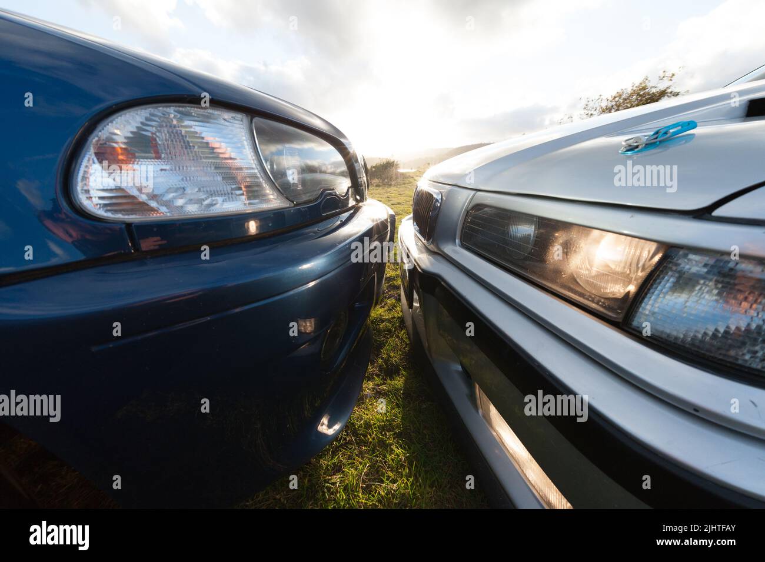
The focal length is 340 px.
Please estimate how far the clear headlight lens at pixel (x=173, y=165) lies from the car grille at pixel (x=425, y=211).
A) 58 cm
B) 38 cm
A) 58 cm
Tell me how far into the scene the clear headlight lens at pixel (x=173, y=165) sits, measured from the camera.
A) 44 cm
B) 90 cm
A) 44 cm
